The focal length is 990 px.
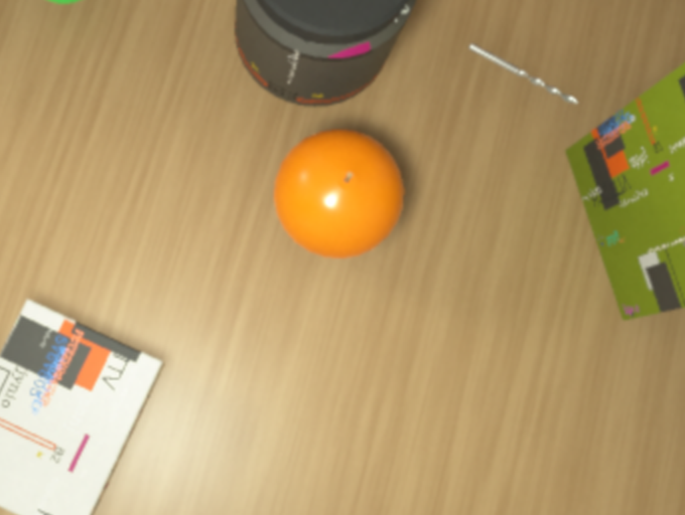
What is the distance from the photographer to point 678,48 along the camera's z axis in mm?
539

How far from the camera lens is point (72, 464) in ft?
1.444

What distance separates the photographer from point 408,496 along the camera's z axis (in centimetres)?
48.4

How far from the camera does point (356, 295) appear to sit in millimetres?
496

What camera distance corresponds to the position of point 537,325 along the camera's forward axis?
19.90 inches

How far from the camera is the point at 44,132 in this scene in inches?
19.18
